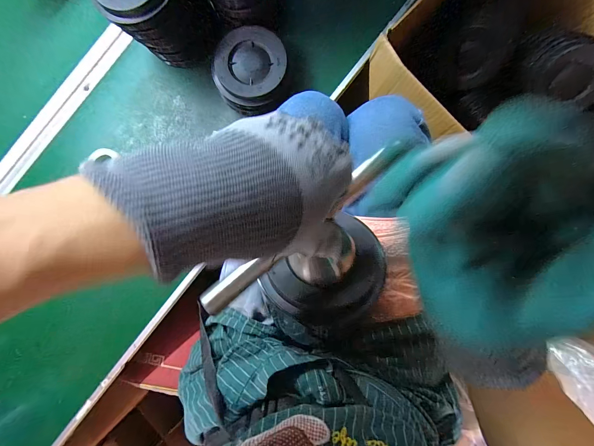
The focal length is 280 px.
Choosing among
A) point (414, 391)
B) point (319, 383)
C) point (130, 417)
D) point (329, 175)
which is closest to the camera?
point (329, 175)

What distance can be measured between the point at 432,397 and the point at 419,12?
714 mm

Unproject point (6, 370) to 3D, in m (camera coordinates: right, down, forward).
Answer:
(-0.530, 0.269, 0.513)

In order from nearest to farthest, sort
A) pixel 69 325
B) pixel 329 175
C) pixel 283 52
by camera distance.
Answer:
1. pixel 329 175
2. pixel 283 52
3. pixel 69 325

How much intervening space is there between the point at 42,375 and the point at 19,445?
122 millimetres

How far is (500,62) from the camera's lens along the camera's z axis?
0.547 meters

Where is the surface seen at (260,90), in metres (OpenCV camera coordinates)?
(-0.057, -0.205, 0.435)

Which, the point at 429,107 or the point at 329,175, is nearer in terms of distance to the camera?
the point at 329,175

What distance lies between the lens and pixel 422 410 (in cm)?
36.4

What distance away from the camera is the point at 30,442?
558 millimetres

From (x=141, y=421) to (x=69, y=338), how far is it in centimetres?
29.5

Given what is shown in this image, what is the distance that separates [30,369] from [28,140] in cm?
44.0

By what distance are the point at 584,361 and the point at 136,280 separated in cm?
90.6

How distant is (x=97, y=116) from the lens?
0.471 metres

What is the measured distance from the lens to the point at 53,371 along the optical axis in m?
0.594

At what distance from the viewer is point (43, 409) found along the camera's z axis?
22.84 inches

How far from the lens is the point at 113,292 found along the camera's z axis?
698 mm

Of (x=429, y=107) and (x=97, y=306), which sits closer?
(x=429, y=107)

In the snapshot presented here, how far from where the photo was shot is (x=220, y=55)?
0.426m

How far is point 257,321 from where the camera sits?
373 millimetres

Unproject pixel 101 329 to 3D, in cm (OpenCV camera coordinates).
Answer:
(-47.2, 25.7, 67.7)

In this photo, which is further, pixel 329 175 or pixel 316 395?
pixel 316 395

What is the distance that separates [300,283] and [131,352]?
380mm
